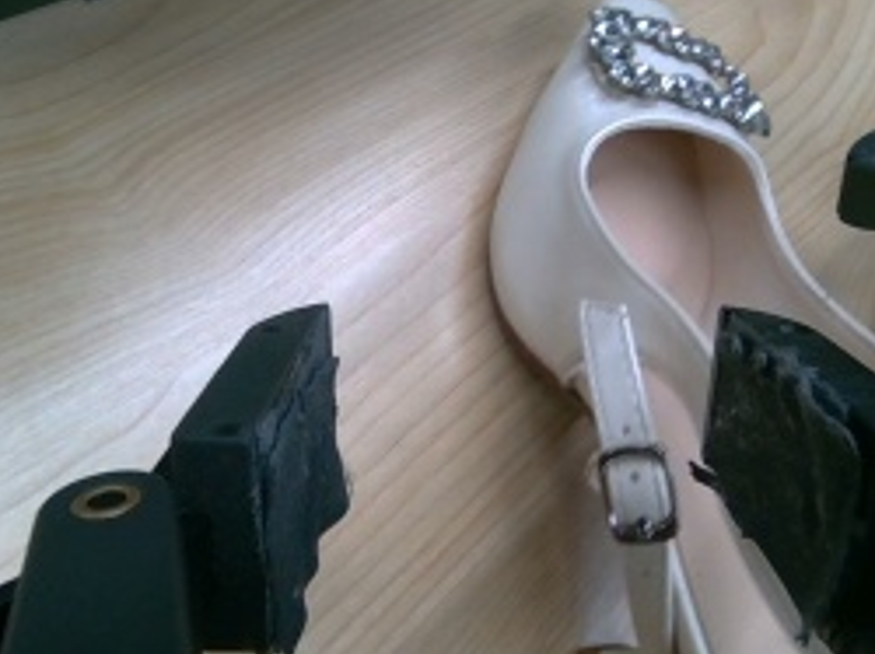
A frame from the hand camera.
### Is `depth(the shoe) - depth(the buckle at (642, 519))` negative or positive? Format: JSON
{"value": "positive"}

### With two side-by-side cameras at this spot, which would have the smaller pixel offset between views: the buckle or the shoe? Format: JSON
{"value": "the shoe"}

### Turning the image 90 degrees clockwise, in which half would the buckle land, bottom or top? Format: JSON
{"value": "bottom"}

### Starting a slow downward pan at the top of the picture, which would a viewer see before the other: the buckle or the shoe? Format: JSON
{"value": "the shoe"}

